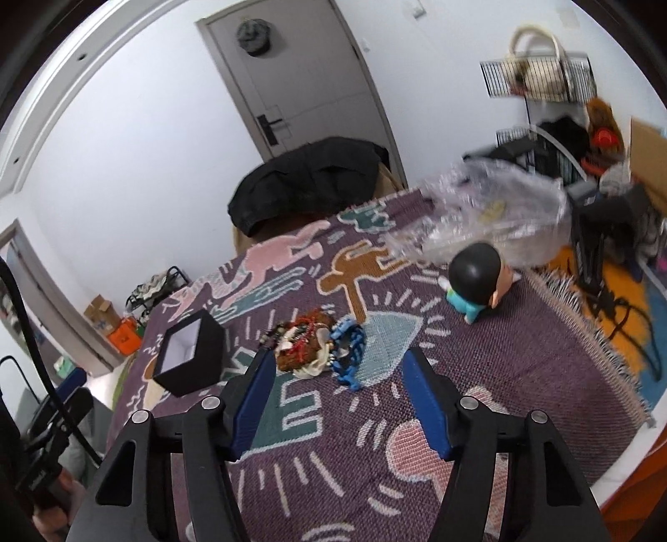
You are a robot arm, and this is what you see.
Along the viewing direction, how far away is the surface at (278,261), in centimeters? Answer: approx. 53.4 cm
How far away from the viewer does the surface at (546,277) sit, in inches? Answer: approx. 9.5 in
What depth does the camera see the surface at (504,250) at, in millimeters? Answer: approx. 238 mm
